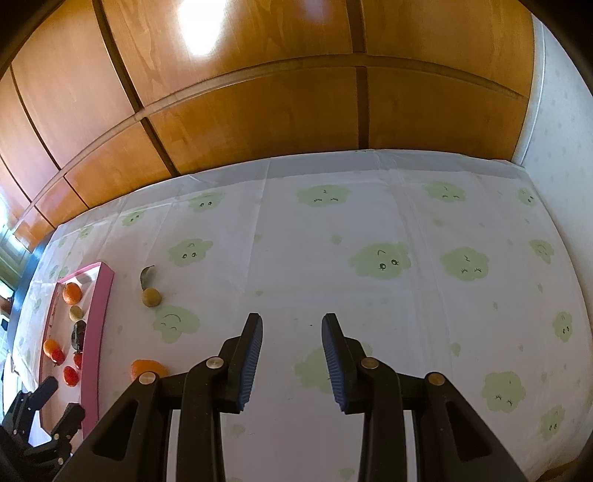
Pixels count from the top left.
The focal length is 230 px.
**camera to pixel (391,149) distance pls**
Around 34.1 cm.

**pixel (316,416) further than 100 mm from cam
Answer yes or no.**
yes

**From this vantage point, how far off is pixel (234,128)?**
Pixel (234,128) sits about 34.5 cm away.

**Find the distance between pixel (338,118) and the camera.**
Depth: 32.2 cm.

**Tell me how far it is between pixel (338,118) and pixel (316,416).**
Approximately 40.6 cm.

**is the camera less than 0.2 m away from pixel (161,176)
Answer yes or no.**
no

